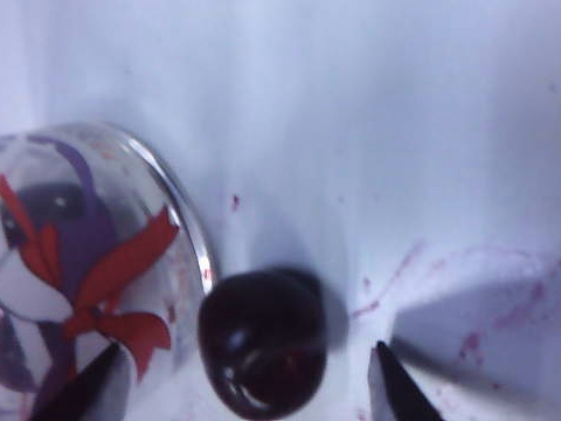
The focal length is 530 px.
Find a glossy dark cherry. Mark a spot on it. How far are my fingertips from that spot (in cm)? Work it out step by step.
Where the fingertips would meet: pixel (249, 345), depth ≈ 9.6 cm
Glossy dark cherry: pixel (262, 321), depth ≈ 9.7 cm
Ahead = object depth - fingertip depth = 9.7 - 9.6 = 0.1 cm
Right of the fingertips ≈ 0.2 cm
Down from the fingertips ≈ -0.4 cm
Total distance = √(ahead² + right² + down²) = √(0.1² + 0.2² + (-0.4)²) = 0.5 cm
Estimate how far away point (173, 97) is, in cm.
12.1
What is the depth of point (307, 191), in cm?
10.4
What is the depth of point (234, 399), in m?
0.100
